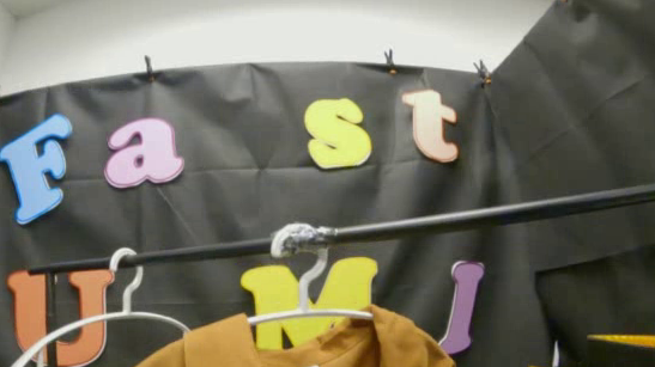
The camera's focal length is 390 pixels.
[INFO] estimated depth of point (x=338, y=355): 0.336m
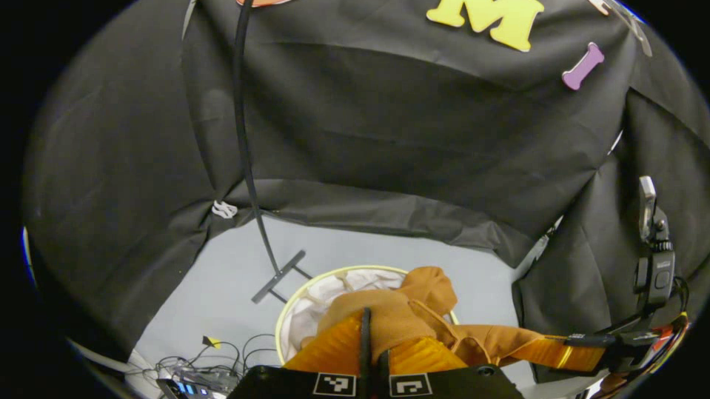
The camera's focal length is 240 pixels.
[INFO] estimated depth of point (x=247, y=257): 0.974m
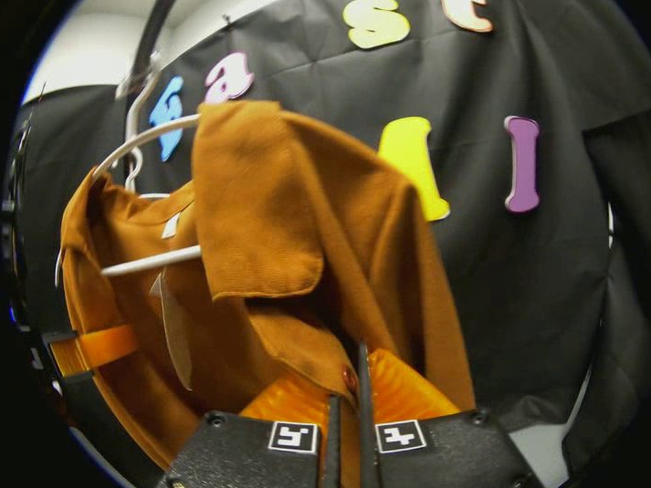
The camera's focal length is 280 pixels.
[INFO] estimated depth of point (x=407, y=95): 0.530m
